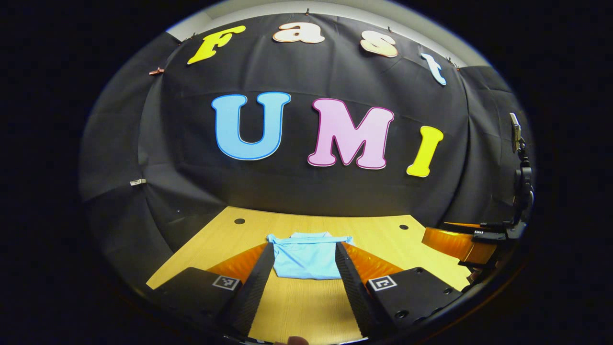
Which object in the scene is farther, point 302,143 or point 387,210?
point 387,210

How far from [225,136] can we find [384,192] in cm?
80.2

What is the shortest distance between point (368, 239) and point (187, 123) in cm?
104.7

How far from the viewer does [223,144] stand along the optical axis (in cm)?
59.4

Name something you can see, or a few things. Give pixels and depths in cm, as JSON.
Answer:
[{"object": "light-blue shirt", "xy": [307, 254], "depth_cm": 48.4}]

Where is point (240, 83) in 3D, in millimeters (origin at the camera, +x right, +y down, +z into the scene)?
(-280, -444, 504)

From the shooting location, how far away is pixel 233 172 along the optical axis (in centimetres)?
66.1

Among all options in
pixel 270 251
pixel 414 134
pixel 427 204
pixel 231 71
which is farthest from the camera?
pixel 427 204

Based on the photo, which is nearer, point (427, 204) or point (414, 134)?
point (414, 134)

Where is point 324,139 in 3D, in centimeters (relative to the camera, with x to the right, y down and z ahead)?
(7.4, -16.0, 59.4)

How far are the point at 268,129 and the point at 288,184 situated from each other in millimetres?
285

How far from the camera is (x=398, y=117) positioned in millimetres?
557

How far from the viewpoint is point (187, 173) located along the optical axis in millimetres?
642

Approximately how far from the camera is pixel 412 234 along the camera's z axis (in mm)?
566

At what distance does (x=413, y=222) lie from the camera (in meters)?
0.670

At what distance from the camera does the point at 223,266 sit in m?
0.088

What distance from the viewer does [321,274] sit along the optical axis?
0.379m

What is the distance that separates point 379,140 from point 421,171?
31.9 centimetres
